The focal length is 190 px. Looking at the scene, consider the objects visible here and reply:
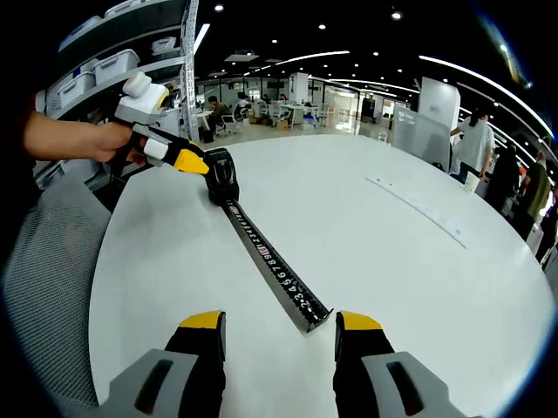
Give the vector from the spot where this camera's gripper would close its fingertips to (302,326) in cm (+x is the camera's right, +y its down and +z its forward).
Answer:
(1.5, 3.2, 1.9)

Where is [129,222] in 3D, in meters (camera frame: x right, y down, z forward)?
(-0.277, 0.001, 0.254)

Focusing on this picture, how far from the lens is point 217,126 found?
137.87 inches

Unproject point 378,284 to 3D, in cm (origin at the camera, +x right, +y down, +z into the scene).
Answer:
(11.0, 7.1, 17.9)

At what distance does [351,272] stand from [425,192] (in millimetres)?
381

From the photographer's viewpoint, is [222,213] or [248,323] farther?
[222,213]

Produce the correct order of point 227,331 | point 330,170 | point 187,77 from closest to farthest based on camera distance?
point 227,331 < point 330,170 < point 187,77

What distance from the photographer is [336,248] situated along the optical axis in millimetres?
223

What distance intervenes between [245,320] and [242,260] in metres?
0.073

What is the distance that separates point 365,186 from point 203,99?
5697mm

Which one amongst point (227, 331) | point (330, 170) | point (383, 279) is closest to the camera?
point (227, 331)

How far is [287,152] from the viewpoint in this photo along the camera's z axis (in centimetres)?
51.3

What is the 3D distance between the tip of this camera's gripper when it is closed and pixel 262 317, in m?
0.042

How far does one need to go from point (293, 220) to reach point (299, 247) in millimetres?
53

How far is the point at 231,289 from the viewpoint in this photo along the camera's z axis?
0.571 ft

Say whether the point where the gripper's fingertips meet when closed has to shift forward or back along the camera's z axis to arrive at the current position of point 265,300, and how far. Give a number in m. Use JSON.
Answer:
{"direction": "forward", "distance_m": 0.041}

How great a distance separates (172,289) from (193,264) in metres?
0.042

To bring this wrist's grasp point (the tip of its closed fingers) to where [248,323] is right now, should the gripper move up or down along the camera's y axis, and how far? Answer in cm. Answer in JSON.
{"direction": "down", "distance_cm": 3.0}

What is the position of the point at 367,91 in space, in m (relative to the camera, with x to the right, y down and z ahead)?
(2.664, -4.024, 4.188)

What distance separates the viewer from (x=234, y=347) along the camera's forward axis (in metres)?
0.126

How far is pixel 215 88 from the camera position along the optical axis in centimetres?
426.2

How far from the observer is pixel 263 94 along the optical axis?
4.765 metres

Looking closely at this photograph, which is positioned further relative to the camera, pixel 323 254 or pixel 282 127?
pixel 282 127

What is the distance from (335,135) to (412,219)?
661 mm

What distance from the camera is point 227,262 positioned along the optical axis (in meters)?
0.201

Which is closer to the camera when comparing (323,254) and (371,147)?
(323,254)

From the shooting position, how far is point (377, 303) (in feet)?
0.526
